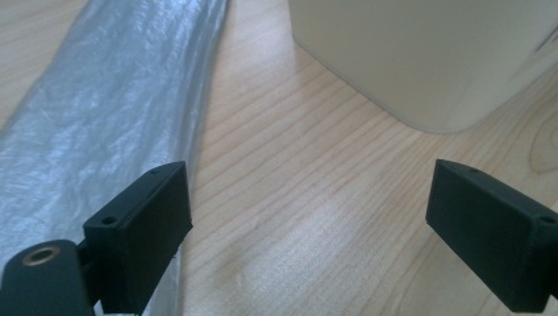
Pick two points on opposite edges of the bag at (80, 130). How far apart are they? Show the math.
Actual size ~ 10.8 cm
Opposite edges: (12, 117), (197, 153)
Apparent size = sqrt((197 - 12)**2 + (153 - 117)**2) = 188 px
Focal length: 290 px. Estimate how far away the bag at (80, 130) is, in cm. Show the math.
Depth = focal length * actual size / apparent size = 290 * 10.8 / 188 = 16.7 cm
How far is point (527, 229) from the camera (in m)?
0.061
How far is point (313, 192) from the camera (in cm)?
13.6
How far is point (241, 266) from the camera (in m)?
0.120
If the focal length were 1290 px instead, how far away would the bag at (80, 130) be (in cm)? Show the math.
Depth = focal length * actual size / apparent size = 1290 * 10.8 / 188 = 74.1 cm
